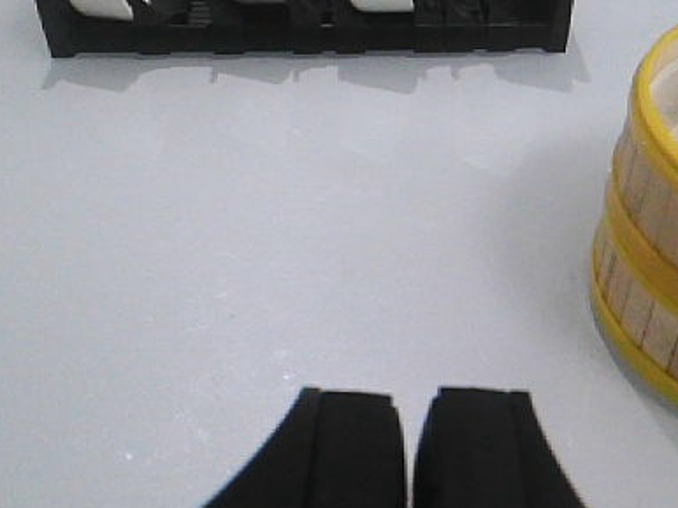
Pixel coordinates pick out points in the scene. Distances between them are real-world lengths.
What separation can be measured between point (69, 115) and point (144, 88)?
5.7 centimetres

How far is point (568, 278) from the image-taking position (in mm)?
491

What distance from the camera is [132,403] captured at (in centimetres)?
43.6

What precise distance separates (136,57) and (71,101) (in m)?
0.070

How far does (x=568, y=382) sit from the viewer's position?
43.6cm

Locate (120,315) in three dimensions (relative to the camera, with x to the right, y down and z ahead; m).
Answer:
(-0.118, 0.033, 0.481)

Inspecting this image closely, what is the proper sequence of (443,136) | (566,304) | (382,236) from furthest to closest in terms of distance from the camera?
(443,136) > (382,236) > (566,304)

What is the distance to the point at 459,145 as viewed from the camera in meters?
0.589

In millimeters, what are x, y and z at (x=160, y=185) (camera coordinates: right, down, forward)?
(-114, -44, 567)

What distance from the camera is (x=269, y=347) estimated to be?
0.458m

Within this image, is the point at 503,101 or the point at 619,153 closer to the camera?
the point at 619,153

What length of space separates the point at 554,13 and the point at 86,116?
0.354m

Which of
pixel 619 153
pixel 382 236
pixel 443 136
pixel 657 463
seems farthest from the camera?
pixel 443 136

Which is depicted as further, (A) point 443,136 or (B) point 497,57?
(B) point 497,57

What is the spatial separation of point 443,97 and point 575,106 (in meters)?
0.097

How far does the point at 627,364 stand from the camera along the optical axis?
0.442 meters

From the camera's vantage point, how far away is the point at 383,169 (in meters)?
0.572

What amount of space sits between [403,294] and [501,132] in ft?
0.578

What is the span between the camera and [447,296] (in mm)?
483

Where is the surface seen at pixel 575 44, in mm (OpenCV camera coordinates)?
(190, -168, 681)

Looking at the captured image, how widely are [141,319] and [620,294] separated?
25.5 cm

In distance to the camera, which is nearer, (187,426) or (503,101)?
(187,426)

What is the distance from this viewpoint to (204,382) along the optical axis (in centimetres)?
44.2
